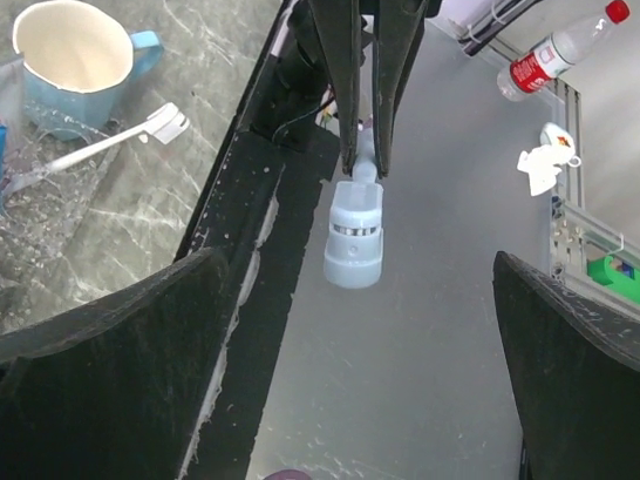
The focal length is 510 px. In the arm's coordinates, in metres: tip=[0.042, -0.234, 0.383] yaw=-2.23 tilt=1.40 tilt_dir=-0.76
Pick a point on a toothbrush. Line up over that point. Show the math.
Toothbrush: at (167, 122)
Going straight down, the gripper lands at: (143, 393)
Gap right in the image: about -0.045 m (as if seen from straight overhead; perspective puts the point's pixel right of the landing spot)
Gap up in the image: about 0.168 m
Image right, in the arm's axes = (cos(yaw), sin(yaw)) = (cos(-2.23), sin(-2.23)) = (-0.612, -0.790)
Image up, in the arm's axes = (-sin(yaw), cos(yaw)) = (0.790, -0.612)
Move = gap right * image right + gap up * image up = -0.045 * (-0.612, -0.790) + 0.168 * (0.790, -0.612) = (0.160, -0.067) m
New position = tip + move = (0.042, -0.234) + (0.160, -0.067) = (0.202, -0.301) m
Distance to move = sqrt(0.160^2 + (-0.067)^2) = 0.173 m
Already lined up (within 0.02 m)? 0.173 >= 0.02, so no
